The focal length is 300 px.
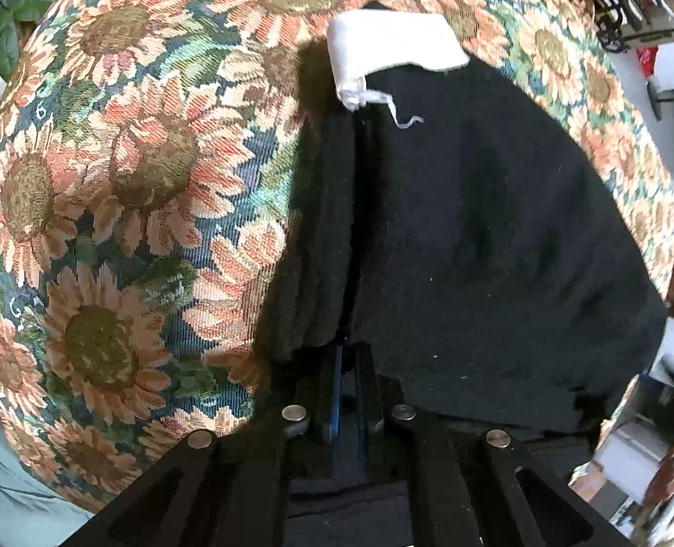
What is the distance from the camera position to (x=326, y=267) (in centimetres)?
12.6

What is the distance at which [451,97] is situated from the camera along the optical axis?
139mm

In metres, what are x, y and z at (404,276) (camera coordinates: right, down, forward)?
(0.031, 0.002, 0.138)

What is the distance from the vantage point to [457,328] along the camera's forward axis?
0.147m

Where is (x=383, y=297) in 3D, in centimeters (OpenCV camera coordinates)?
(2.1, 1.1, 13.6)

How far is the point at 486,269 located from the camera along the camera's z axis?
0.148m

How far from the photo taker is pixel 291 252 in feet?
0.420

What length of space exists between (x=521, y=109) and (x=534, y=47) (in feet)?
0.298

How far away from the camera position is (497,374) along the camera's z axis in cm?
15.8

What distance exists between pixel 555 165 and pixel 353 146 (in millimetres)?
146

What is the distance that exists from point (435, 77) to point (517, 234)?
10.2 centimetres

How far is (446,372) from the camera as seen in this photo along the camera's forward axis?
148mm

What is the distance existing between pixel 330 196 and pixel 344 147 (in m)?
0.024

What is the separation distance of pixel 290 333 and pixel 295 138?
0.085 metres

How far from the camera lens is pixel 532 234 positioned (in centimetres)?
15.4

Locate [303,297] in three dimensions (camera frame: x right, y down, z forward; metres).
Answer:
(-0.014, 0.010, 0.125)

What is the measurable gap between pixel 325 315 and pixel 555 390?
0.189 meters

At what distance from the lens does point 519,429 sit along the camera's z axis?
165 millimetres
